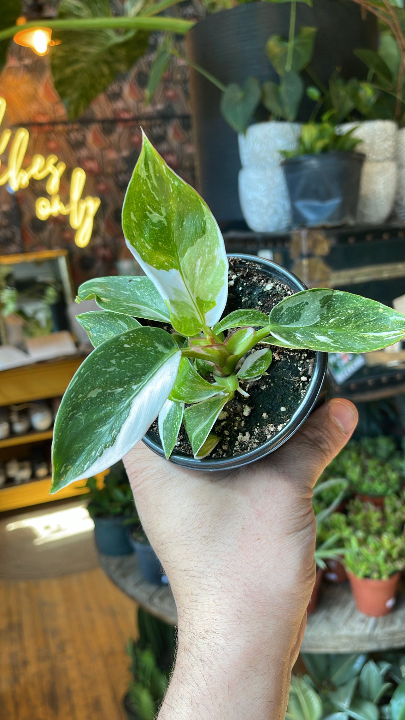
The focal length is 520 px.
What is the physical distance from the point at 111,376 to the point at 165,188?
0.11 metres

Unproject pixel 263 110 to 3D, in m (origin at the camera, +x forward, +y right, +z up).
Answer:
(0.71, 0.08, 0.34)

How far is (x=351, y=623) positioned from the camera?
87cm

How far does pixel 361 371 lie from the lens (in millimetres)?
770

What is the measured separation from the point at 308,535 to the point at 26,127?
2922mm

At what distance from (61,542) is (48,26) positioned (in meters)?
2.26

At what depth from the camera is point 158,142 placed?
9.91 feet

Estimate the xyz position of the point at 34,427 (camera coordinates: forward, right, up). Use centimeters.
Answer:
(278, -90, -37)

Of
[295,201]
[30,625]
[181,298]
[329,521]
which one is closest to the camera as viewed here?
[181,298]

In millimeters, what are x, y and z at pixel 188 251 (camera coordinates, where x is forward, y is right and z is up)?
(300, -8, 63)

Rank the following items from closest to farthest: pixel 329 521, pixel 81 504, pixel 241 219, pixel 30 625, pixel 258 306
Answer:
pixel 258 306 → pixel 241 219 → pixel 329 521 → pixel 30 625 → pixel 81 504

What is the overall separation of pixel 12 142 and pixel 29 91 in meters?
0.28

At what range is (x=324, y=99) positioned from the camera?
71cm

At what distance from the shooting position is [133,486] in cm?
52

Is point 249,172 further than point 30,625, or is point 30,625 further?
point 30,625

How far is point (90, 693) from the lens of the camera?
162 cm

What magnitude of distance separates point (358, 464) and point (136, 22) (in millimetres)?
871

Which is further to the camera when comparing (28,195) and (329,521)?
(28,195)

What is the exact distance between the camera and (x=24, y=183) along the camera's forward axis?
2.83 m

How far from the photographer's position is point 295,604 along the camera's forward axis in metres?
0.45

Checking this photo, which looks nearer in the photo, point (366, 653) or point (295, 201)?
point (295, 201)

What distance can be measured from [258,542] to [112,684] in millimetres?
1529

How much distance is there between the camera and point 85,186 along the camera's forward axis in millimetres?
2955
